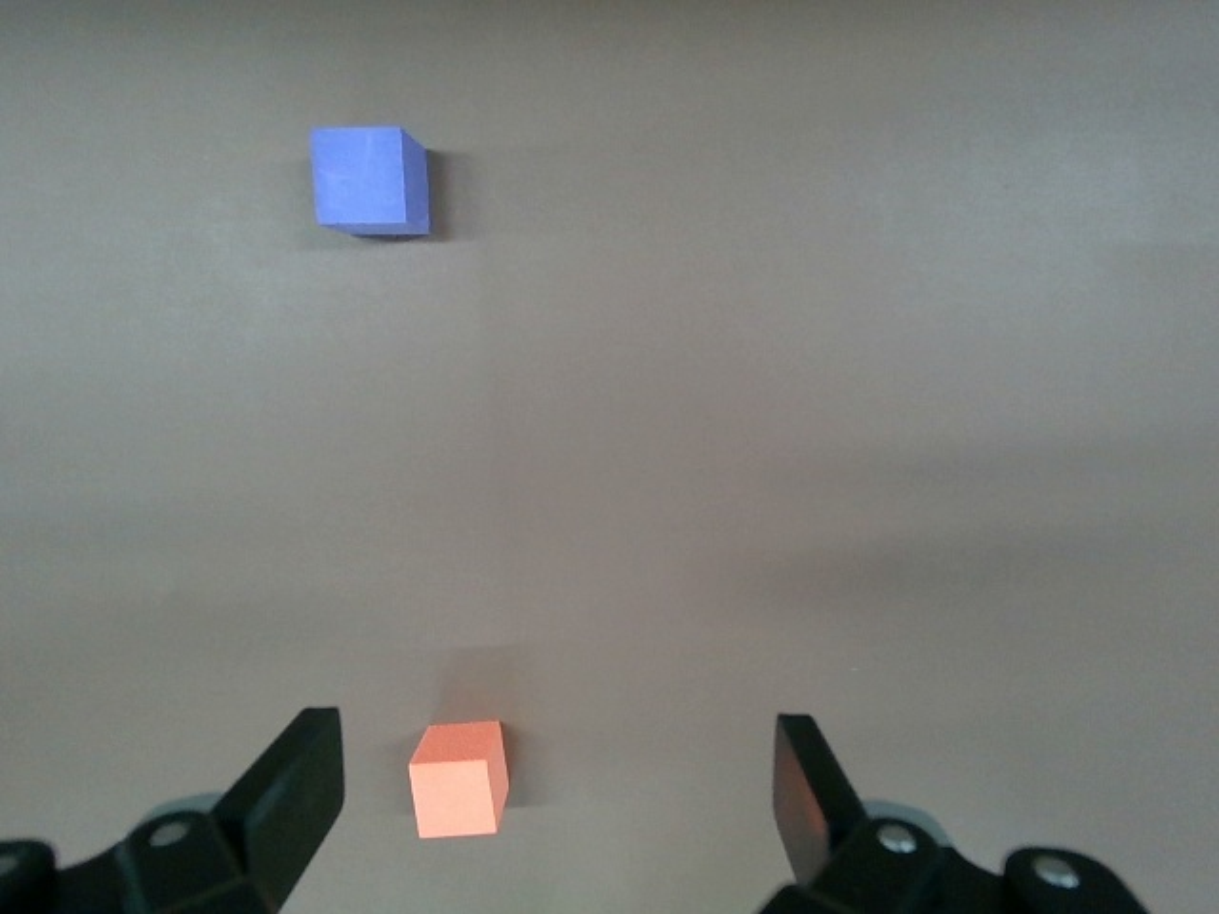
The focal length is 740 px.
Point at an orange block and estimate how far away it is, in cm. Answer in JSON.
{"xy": [459, 766], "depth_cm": 55.7}
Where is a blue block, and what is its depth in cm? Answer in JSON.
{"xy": [370, 170], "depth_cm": 47.7}
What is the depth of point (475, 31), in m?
0.52
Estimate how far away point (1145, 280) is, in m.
0.54
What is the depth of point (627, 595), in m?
0.59
